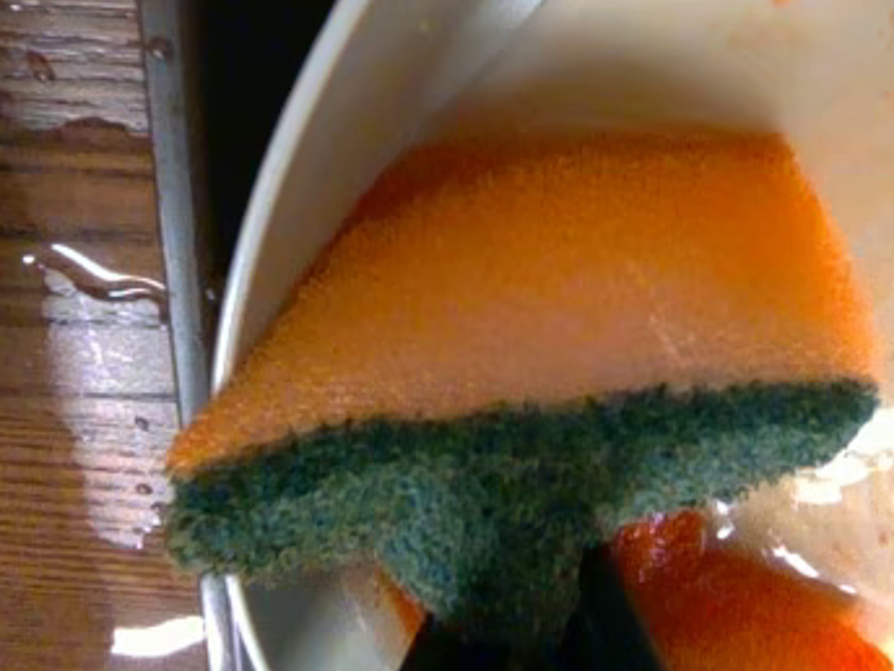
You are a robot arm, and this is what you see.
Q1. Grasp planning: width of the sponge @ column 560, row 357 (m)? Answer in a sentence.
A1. The estimated width of the sponge @ column 560, row 357 is 0.037 metres.

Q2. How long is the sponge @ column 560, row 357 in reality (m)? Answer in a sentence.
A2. From one end to the other, the sponge @ column 560, row 357 is roughly 0.060 metres.

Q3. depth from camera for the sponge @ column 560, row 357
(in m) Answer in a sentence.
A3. The camera's distance to the sponge @ column 560, row 357 comes out to 0.065 metres.

